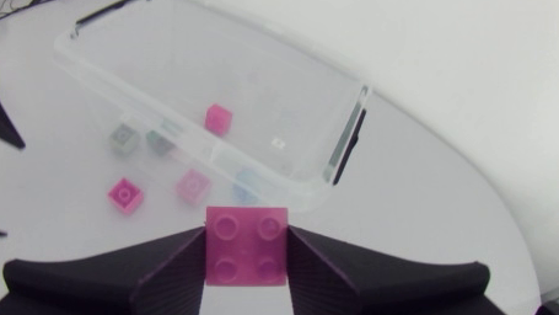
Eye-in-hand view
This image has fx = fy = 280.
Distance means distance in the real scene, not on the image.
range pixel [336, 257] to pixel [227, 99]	341 millimetres
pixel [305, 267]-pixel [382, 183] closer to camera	Pixel [305, 267]
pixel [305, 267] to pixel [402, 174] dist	422 millimetres
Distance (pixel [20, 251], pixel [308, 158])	418 millimetres
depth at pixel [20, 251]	212 millimetres
